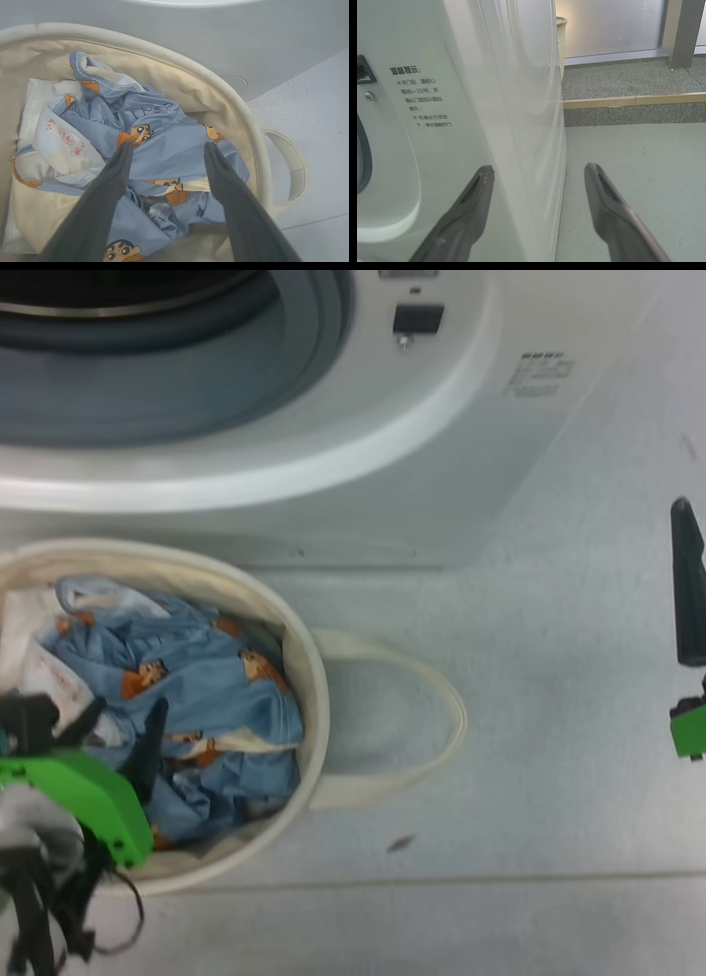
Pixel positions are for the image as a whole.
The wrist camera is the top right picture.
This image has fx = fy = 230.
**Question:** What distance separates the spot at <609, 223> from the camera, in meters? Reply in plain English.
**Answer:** From where the picture was taken, the spot at <609, 223> is about 0.076 m away.

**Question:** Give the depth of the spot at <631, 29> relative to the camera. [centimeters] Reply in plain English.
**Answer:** The distance between the lens and the spot at <631, 29> is 100.8 cm.

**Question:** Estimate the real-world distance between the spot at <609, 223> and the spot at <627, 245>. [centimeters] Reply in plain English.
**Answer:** The vector from the spot at <609, 223> to the spot at <627, 245> has a length of 1.0 cm.

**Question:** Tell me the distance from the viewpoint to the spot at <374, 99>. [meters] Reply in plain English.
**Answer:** The range from the camera to the spot at <374, 99> is 0.197 m.

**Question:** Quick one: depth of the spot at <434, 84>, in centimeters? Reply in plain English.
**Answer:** The range from the camera to the spot at <434, 84> is 15.5 cm.

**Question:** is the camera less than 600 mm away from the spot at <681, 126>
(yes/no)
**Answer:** No

